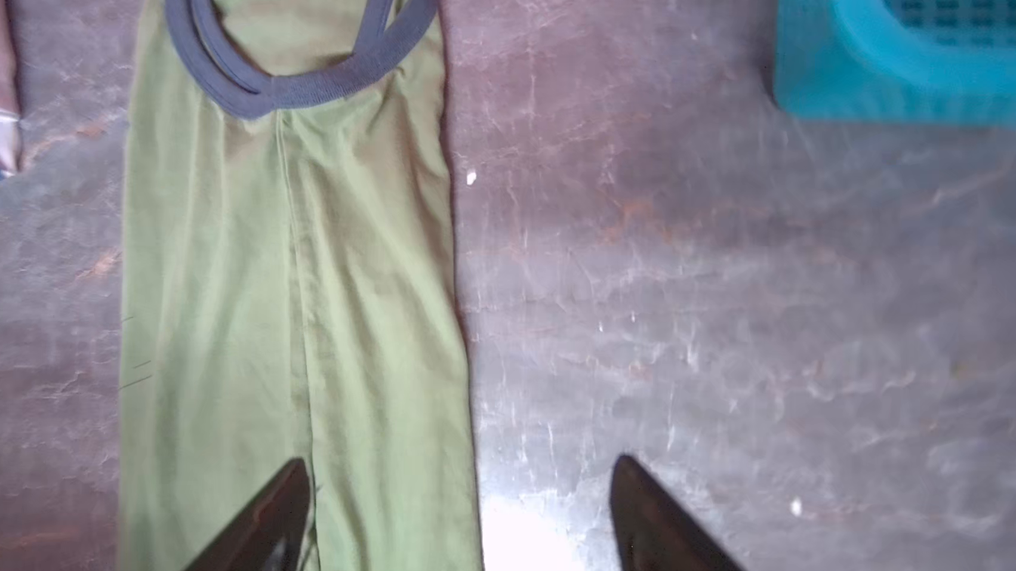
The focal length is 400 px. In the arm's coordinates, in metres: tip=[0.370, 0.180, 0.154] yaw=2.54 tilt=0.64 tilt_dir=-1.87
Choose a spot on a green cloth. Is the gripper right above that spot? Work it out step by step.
Green cloth: at (296, 351)
Going straight down, the gripper lands at: (502, 380)
Error right in the picture ≈ -0.130 m
Error up in the picture ≈ 0.014 m
Picture right, in the arm's axes = (cos(yaw), sin(yaw)) = (cos(2.54), sin(2.54)) = (-0.824, 0.566)
Picture up, in the arm's axes = (-sin(yaw), cos(yaw)) = (-0.566, -0.824)
Move = error right × picture right + error up × picture up = -0.130 × (-0.824, 0.566) + 0.014 × (-0.566, -0.824) = (0.099, -0.085) m
New position = tip + move = (0.370, 0.180) + (0.099, -0.085) = (0.469, 0.095) m
Distance to move = √(0.099² + (-0.085)²) = 0.130 m
Lined up (within 0.02 m)? 0.130 ≥ 0.02, so no
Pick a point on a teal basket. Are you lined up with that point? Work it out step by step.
Teal basket: at (905, 30)
Going straight down, the gripper lands at: (502, 380)
Error right in the picture ≈ 0.131 m
Error up in the picture ≈ 0.114 m
Picture right, in the arm's axes = (cos(yaw), sin(yaw)) = (cos(2.54), sin(2.54)) = (-0.824, 0.566)
Picture up, in the arm's axes = (-sin(yaw), cos(yaw)) = (-0.566, -0.824)
Move = error right × picture right + error up × picture up = 0.131 × (-0.824, 0.566) + 0.114 × (-0.566, -0.824) = (-0.172, -0.020) m
New position = tip + move = (0.370, 0.180) + (-0.172, -0.020) = (0.198, 0.160) m
Distance to move = √((-0.172)² + (-0.020)²) = 0.173 m
Lined up (within 0.02 m)? 0.173 ≥ 0.02, so no
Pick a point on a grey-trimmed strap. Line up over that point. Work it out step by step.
Grey-trimmed strap: at (248, 92)
Going straight down, the gripper lands at: (502, 380)
Error right in the picture ≈ -0.176 m
Error up in the picture ≈ 0.182 m
Picture right, in the arm's axes = (cos(yaw), sin(yaw)) = (cos(2.54), sin(2.54)) = (-0.824, 0.566)
Picture up, in the arm's axes = (-sin(yaw), cos(yaw)) = (-0.566, -0.824)
Move = error right × picture right + error up × picture up = -0.176 × (-0.824, 0.566) + 0.182 × (-0.566, -0.824) = (0.042, -0.250) m
New position = tip + move = (0.370, 0.180) + (0.042, -0.250) = (0.412, -0.070) m
Distance to move = √(0.042² + (-0.250)²) = 0.254 m
Lined up before the move (within 0.02 m)? 0.254 ≥ 0.02, so no
